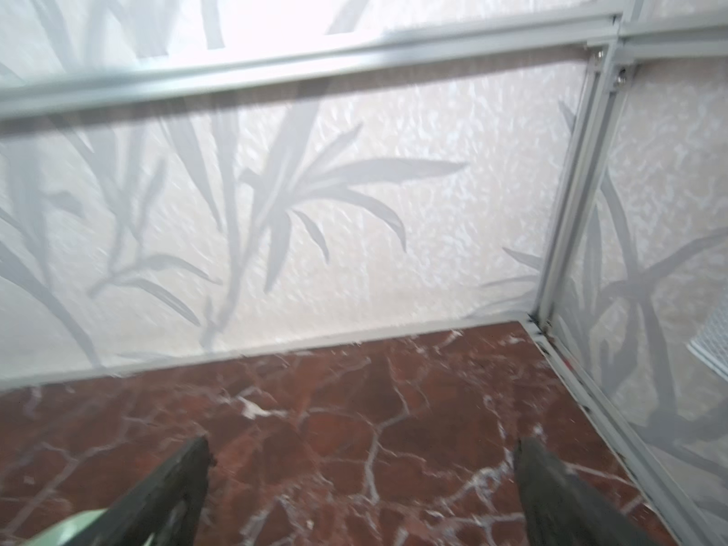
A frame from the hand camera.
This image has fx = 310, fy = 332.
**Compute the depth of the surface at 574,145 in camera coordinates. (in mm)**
Around 426 mm

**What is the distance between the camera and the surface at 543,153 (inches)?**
Around 17.1 in

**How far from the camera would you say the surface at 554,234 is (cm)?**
Around 48.3 cm

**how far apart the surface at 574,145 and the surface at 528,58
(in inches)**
Around 5.1 in

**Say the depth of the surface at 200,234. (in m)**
Around 0.452 m

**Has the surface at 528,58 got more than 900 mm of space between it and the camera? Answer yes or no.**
No

